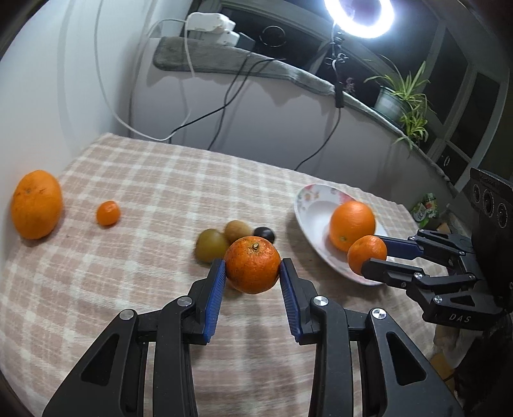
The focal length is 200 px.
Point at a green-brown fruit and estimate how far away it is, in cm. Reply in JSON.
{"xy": [212, 243], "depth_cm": 17.2}
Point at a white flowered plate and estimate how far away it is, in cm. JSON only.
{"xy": [316, 203], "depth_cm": 28.5}
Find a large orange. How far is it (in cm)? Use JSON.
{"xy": [353, 220], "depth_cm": 21.4}
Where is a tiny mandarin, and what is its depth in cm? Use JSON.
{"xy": [107, 213], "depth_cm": 16.0}
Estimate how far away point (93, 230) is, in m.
0.155
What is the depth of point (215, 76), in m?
0.359
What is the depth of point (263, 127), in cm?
46.5
